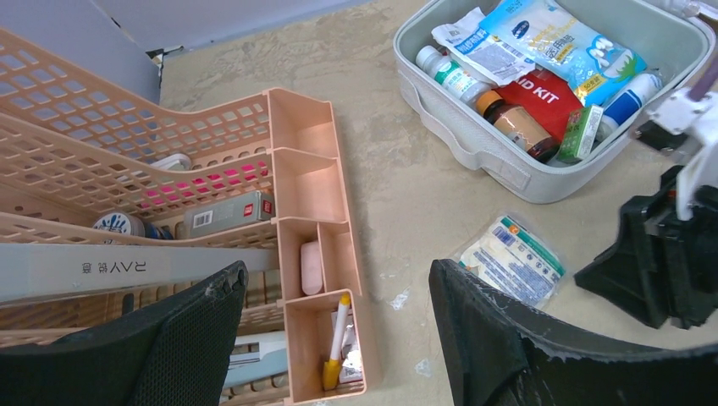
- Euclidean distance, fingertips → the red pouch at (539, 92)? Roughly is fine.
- 376 millimetres
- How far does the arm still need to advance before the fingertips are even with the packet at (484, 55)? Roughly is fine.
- 328 millimetres
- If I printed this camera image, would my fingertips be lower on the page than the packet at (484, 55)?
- yes
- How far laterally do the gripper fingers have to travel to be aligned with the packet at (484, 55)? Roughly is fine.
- right by 147 millimetres
